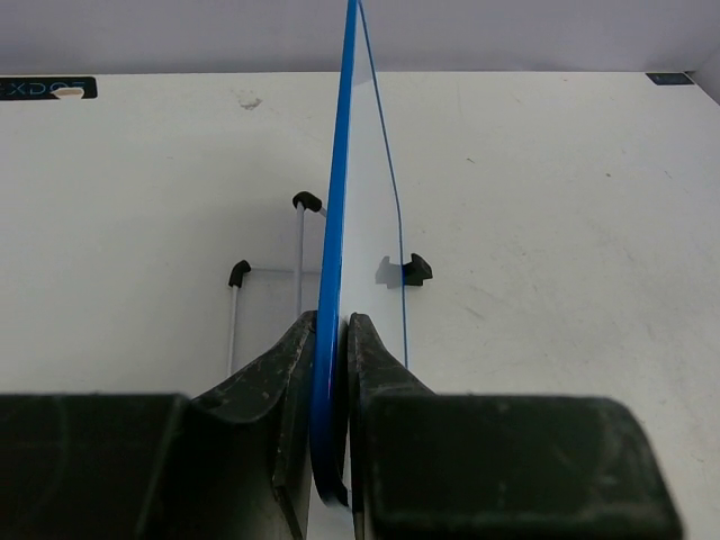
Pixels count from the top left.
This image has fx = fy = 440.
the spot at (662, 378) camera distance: 42.5 centimetres.
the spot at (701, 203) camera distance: 60.3 centimetres.
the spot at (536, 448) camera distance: 3.2 centimetres.
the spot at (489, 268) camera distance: 44.9 centimetres.
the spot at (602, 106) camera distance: 68.1 centimetres.
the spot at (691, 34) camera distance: 74.8 centimetres.
